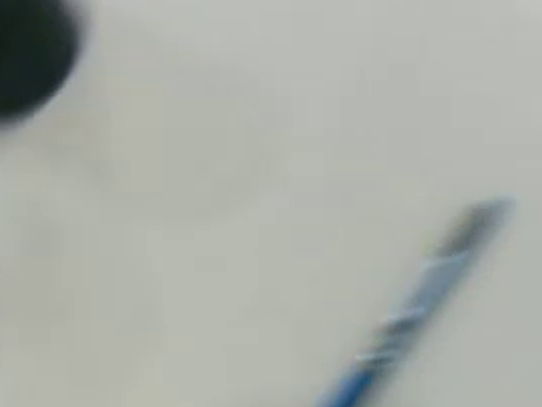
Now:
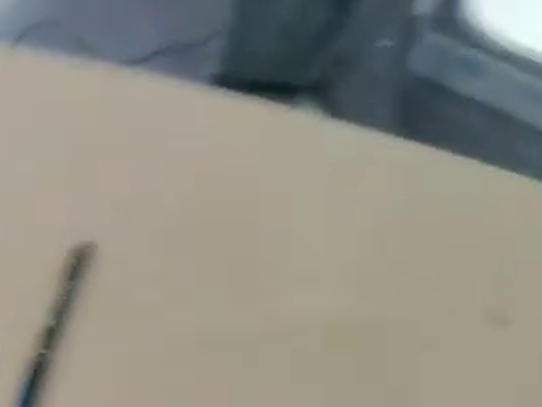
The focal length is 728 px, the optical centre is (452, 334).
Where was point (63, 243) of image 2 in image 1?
[443, 193]
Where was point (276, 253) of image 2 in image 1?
out of view
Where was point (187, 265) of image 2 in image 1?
out of view
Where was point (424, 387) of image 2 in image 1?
out of view
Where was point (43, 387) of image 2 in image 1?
out of view
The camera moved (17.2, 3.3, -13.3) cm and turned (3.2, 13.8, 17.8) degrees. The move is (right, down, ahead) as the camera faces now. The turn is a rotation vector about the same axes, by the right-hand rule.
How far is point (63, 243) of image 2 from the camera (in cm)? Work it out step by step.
In image 1: (443, 193)
Lens distortion: too large to triangulate
Estimated depth ≈ 45.4 cm
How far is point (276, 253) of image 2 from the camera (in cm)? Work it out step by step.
In image 1: out of view, so can't triangulate
Estimated depth ≈ 51.1 cm
